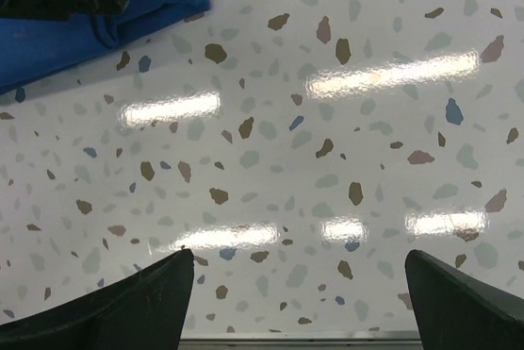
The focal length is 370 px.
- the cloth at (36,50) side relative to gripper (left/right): left
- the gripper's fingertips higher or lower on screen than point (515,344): higher
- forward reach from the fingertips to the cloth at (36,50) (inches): 8
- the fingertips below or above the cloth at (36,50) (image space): below
